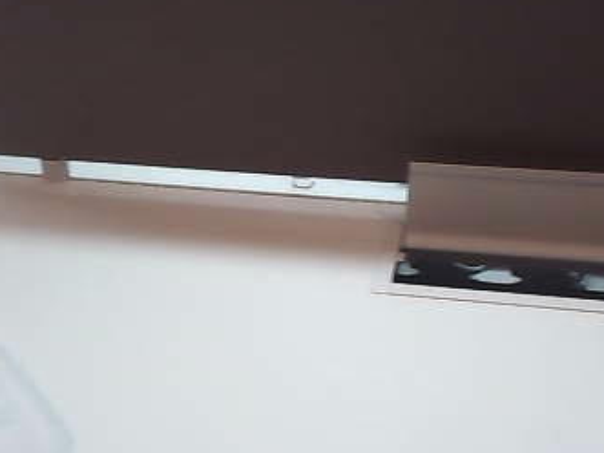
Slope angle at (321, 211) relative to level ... 0°
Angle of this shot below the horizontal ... 24°
